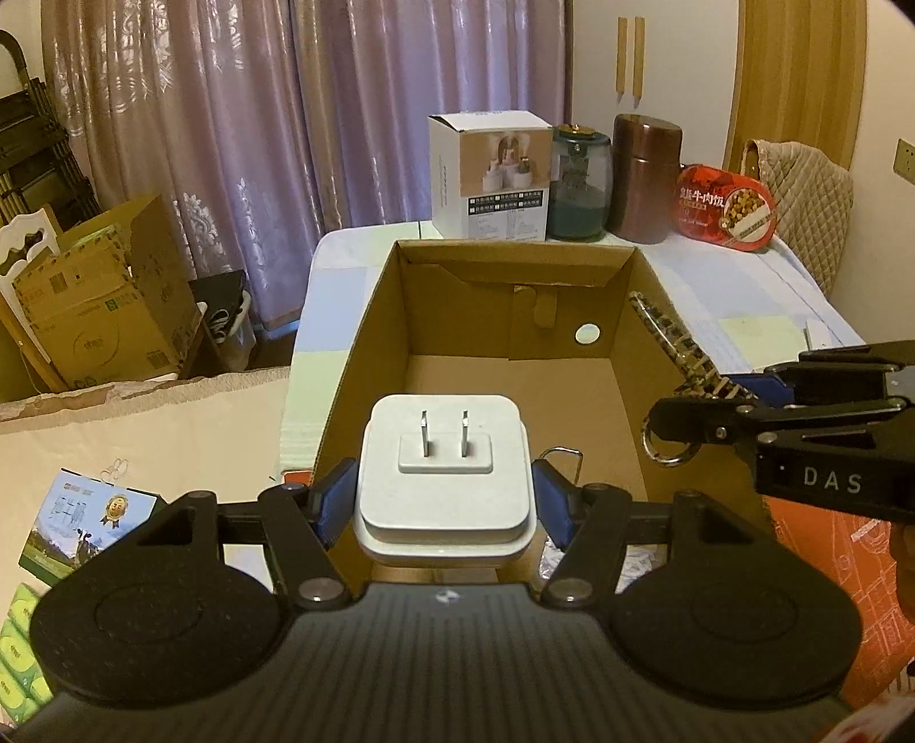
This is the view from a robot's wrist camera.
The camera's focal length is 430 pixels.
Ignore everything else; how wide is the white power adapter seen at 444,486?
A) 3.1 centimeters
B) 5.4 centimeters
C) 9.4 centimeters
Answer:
B
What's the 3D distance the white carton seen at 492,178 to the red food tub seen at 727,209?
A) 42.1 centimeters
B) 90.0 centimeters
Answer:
A
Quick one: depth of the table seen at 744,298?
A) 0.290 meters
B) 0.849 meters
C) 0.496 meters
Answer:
C
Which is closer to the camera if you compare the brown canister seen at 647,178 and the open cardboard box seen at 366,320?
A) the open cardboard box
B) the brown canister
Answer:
A
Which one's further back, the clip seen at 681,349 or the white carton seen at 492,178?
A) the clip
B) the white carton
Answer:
B
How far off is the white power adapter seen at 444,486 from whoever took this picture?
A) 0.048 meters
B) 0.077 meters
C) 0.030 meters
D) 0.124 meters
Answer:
D
